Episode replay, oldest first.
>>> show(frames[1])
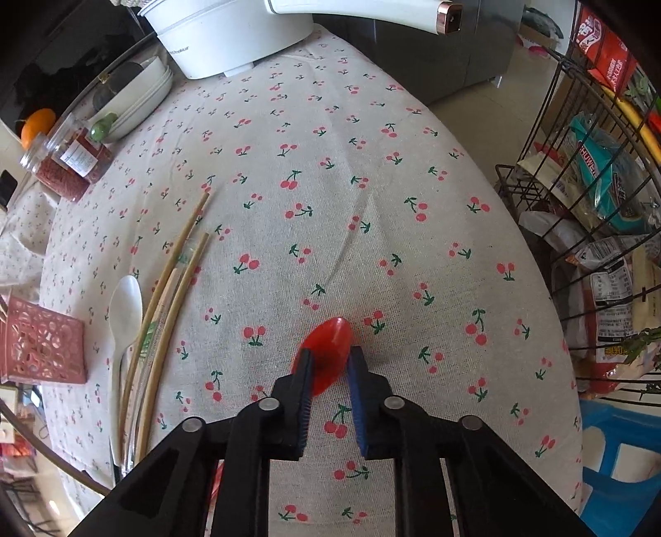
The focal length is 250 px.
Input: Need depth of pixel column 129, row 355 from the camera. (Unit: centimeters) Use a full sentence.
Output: The depth of pixel column 129, row 355 is 14.6 centimeters.
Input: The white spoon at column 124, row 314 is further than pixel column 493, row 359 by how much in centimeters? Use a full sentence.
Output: Taking pixel column 493, row 359 as the reference, the white spoon at column 124, row 314 is farther away by 3.9 centimeters.
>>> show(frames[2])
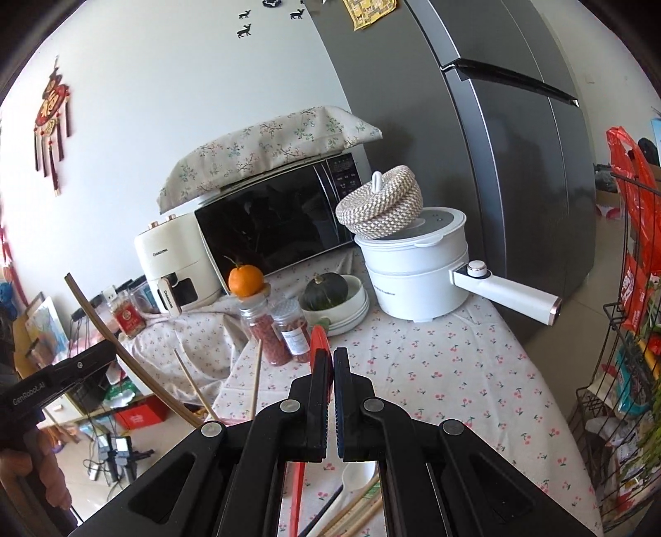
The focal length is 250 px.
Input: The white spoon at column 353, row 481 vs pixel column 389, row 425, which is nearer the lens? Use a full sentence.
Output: Looking at the white spoon at column 353, row 481 and pixel column 389, row 425, what sits nearer the lens is pixel column 389, row 425.
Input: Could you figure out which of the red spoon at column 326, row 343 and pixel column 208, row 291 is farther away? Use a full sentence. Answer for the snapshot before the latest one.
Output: For the red spoon at column 326, row 343 versus pixel column 208, row 291, the deeper object is pixel column 208, row 291.
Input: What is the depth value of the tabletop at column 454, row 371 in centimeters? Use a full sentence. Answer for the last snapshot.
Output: From the lens, the tabletop at column 454, row 371 is about 35.4 centimeters away.
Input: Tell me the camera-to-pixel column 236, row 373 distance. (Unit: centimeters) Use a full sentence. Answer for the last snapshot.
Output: The camera is separated from pixel column 236, row 373 by 52.0 centimeters.
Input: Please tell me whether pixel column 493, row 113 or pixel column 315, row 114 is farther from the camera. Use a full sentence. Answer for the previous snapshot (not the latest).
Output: For pixel column 493, row 113 versus pixel column 315, row 114, the deeper object is pixel column 493, row 113.
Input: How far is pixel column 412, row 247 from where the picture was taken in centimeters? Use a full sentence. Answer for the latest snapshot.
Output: Pixel column 412, row 247 sits 40.1 centimeters from the camera.
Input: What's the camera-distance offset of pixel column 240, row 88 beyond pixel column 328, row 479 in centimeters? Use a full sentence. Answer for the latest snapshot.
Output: Measured from the camera, pixel column 240, row 88 sits behind pixel column 328, row 479 by 43.4 centimeters.
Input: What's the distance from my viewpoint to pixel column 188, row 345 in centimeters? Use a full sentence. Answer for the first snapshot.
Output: Pixel column 188, row 345 lies at roughly 14.0 centimeters from the camera.
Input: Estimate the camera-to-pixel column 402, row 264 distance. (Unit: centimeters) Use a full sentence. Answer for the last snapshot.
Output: From the lens, pixel column 402, row 264 is about 42.7 centimeters away.
